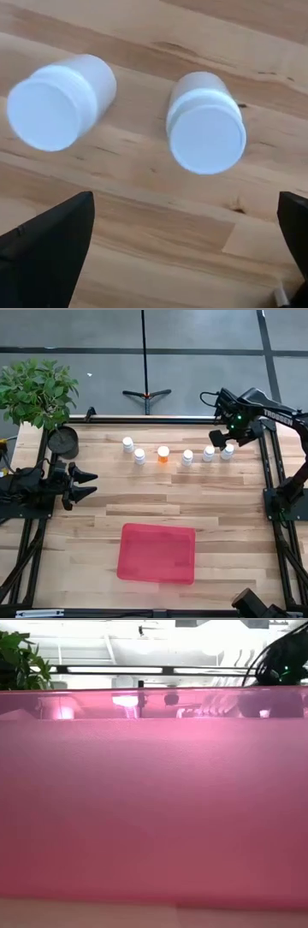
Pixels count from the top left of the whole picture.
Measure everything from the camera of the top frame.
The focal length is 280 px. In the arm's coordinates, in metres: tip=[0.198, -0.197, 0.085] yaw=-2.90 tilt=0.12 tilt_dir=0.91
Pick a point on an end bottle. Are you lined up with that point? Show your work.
End bottle: at (206, 133)
Going straight down, the gripper lands at: (191, 168)
Error right in the picture ≈ 0.007 m
Error up in the picture ≈ 0.019 m
Picture right, in the arm's axes = (cos(yaw), sin(yaw)) = (cos(-2.90), sin(-2.90)) = (-0.971, -0.239)
Picture up, in the arm's axes = (-sin(yaw), cos(yaw)) = (0.239, -0.971)
Move = error right × picture right + error up × picture up = 0.007 × (-0.971, -0.239) + 0.019 × (0.239, -0.971) = (-0.002, -0.020) m
Goal = tip + move = (0.198, -0.197) + (-0.002, -0.020) = (0.196, -0.217) m
Length of the move = √((-0.002)² + (-0.020)²) = 0.02010 m
Lined up (within 0.02 m)? 0.02010 ≥ 0.02, so no
